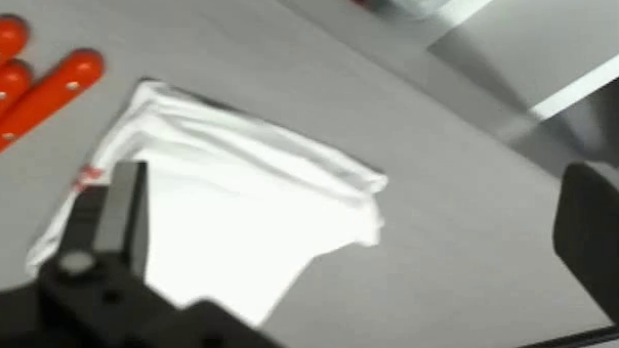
[INFO] the spot at pixel (404, 217)/the spot at pixel (28, 9) closer to camera: The spot at pixel (28, 9)
[INFO] more distant: the spot at pixel (40, 160) or the spot at pixel (507, 297): The spot at pixel (507, 297)
[INFO] distance from camera to the spot at pixel (166, 46): 0.336 m
[INFO] the spot at pixel (188, 172) depth from viewpoint: 0.381 m
[INFO] camera range to the spot at pixel (13, 190): 0.413 m
[INFO] dist the spot at pixel (13, 190) to the spot at pixel (507, 297): 0.335 m
